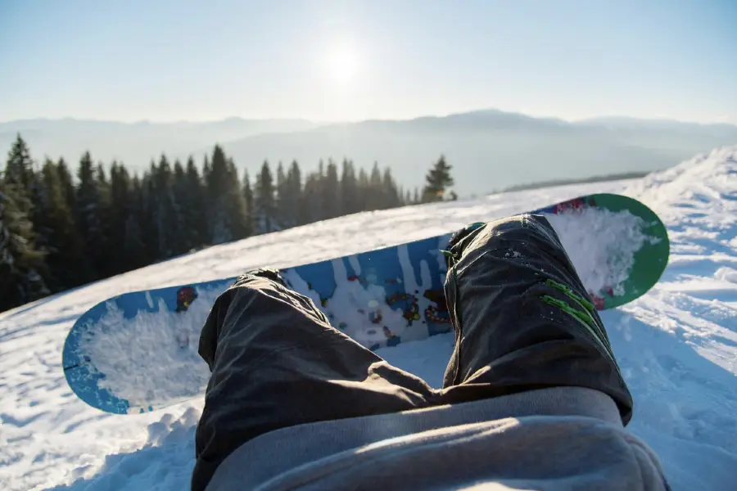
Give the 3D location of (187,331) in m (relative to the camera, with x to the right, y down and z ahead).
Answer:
(-1.51, 0.71, 3.51)

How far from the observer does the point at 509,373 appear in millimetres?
1233

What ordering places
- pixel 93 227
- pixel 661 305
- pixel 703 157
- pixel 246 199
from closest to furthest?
pixel 661 305, pixel 703 157, pixel 93 227, pixel 246 199

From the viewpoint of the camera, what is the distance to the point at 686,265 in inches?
182

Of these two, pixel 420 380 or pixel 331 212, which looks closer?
pixel 420 380

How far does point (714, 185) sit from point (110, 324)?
984 centimetres

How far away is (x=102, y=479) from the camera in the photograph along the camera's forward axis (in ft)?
8.14

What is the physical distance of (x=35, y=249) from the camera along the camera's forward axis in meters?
23.1

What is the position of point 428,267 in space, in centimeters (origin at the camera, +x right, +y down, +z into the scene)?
(55, 20, 383)

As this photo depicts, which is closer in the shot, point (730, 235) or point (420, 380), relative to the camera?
point (420, 380)

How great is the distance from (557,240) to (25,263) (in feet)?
80.8

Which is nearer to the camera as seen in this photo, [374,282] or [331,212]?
[374,282]

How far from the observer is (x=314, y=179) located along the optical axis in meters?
47.8

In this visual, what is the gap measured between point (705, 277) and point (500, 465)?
4504mm

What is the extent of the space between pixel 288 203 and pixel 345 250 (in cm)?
3925

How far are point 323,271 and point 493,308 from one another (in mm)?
2311

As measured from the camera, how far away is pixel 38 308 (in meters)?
7.79

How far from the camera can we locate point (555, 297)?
5.11ft

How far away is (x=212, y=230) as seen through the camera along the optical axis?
1380 inches

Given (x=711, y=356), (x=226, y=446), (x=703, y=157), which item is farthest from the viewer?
(x=703, y=157)

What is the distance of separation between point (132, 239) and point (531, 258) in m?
32.4

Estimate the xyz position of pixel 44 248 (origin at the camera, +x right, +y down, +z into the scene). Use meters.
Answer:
(-17.88, 0.16, 23.23)

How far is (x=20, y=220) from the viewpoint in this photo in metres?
20.2
